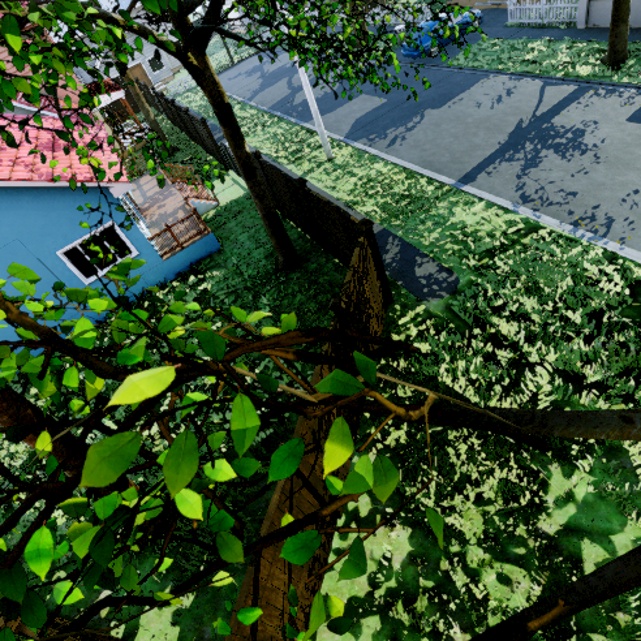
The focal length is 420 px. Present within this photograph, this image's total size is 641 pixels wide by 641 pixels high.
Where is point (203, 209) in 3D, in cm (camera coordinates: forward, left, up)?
(1786, 506, 484)

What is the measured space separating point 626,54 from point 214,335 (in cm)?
2055

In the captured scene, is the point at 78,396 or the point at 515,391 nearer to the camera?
the point at 515,391

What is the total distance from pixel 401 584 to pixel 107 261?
21.4ft

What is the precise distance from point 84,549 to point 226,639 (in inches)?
178

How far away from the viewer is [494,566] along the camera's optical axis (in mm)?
6409

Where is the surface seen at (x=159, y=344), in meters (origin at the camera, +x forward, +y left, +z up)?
(12.96, 5.06, -0.75)

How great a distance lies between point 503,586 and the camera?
620 centimetres

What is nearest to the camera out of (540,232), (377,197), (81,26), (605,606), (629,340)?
(81,26)

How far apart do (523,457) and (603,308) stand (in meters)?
3.95

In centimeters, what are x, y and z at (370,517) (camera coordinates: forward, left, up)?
(751, -89, -352)

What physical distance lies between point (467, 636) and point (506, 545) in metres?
1.40

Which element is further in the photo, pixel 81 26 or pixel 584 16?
pixel 584 16

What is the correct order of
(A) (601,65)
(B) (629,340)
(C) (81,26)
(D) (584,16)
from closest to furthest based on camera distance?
(C) (81,26) → (B) (629,340) → (A) (601,65) → (D) (584,16)

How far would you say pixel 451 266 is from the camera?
11.2 meters

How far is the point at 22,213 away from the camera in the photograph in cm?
1185

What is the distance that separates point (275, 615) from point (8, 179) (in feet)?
40.4

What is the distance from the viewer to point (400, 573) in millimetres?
6715

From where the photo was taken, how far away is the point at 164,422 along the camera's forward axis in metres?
1.95

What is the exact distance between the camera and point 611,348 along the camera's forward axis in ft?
26.5

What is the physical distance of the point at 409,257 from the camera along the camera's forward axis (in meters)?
11.9

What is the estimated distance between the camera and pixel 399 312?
10686 mm
